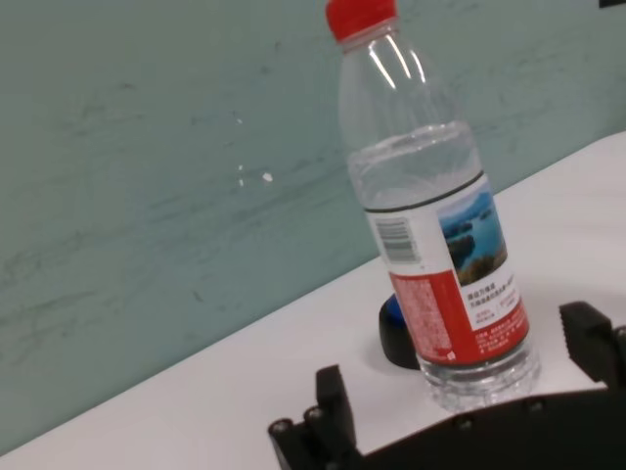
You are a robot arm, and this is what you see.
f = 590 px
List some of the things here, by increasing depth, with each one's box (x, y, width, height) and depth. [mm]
- clear plastic water bottle: [327, 0, 212, 411]; 277 mm
- black round object: [380, 295, 40, 75]; 394 mm

